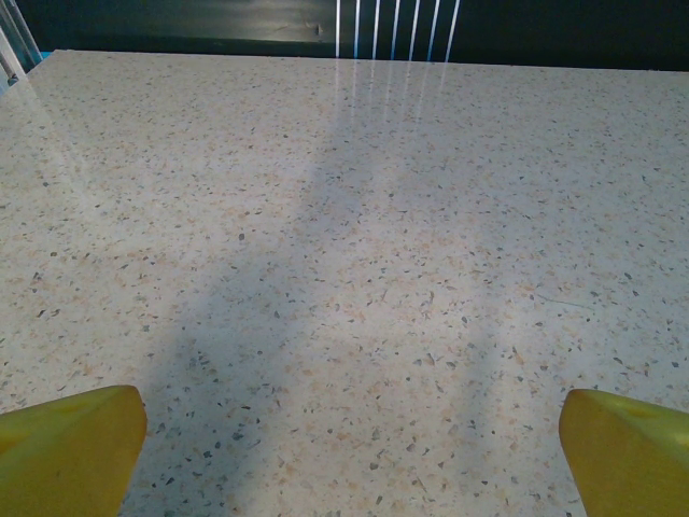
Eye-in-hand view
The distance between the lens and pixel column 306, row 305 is 20.5 cm.
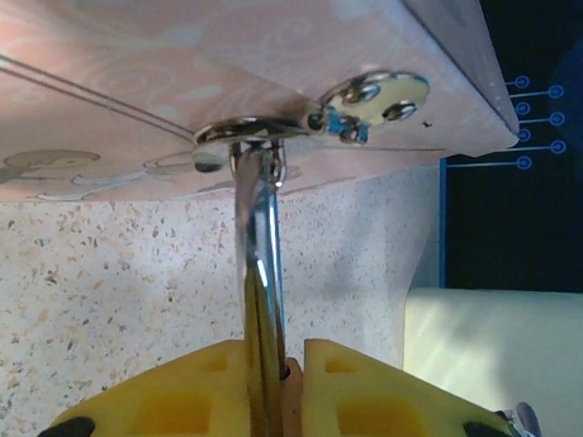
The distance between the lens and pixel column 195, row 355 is 8.3 cm.
